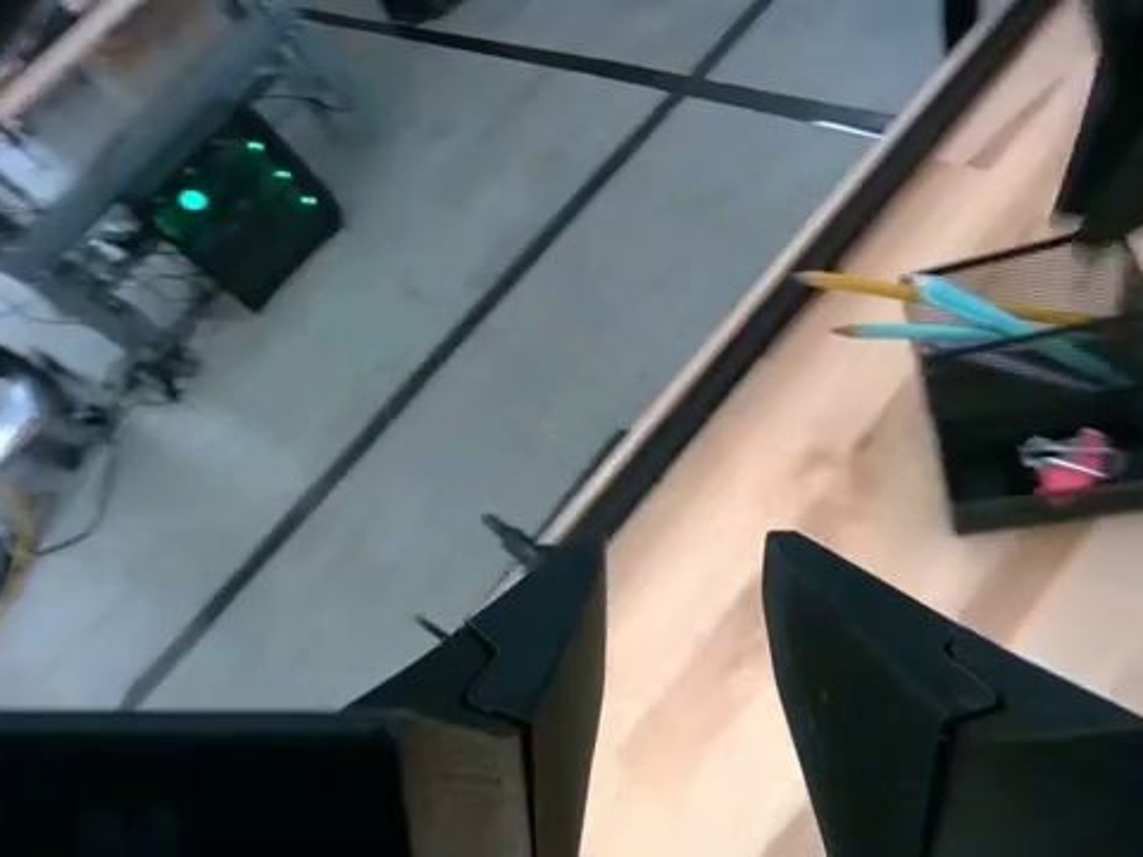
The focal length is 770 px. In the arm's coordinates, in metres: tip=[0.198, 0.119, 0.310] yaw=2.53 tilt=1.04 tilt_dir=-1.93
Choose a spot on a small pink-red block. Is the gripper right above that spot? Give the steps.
Small pink-red block: at (1084, 455)
Going straight down, the gripper lands: below the picture
Offset right in the picture ≈ 0.126 m
Offset up in the picture ≈ 0.181 m
Picture right, in the arm's axes = (cos(yaw), sin(yaw)) = (cos(2.53), sin(2.53)) = (-0.819, 0.574)
Picture up, in the arm's axes = (-sin(yaw), cos(yaw)) = (-0.574, -0.819)
Move = offset right × picture right + offset up × picture up = 0.126 × (-0.819, 0.574) + 0.181 × (-0.574, -0.819) = (-0.207, -0.076) m
New position = tip + move = (0.198, 0.119) + (-0.207, -0.076) = (-0.009, 0.043) m
Length of the move = √((-0.207)² + (-0.076)²) = 0.221 m
Lined up (within 0.02 m)? 0.221 ≥ 0.02, so no
